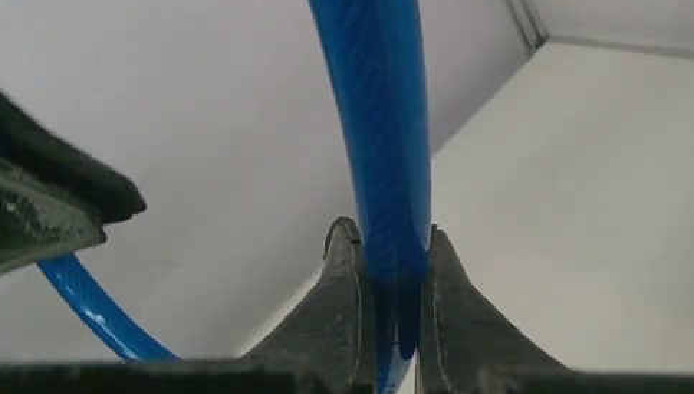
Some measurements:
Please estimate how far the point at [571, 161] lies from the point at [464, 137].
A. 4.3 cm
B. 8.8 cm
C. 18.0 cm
C. 18.0 cm
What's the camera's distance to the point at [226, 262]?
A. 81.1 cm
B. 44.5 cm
A. 81.1 cm
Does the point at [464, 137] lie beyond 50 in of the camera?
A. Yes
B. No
B. No
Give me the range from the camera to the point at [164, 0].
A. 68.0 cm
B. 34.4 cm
A. 68.0 cm
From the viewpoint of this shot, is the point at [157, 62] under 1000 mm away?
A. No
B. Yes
B. Yes
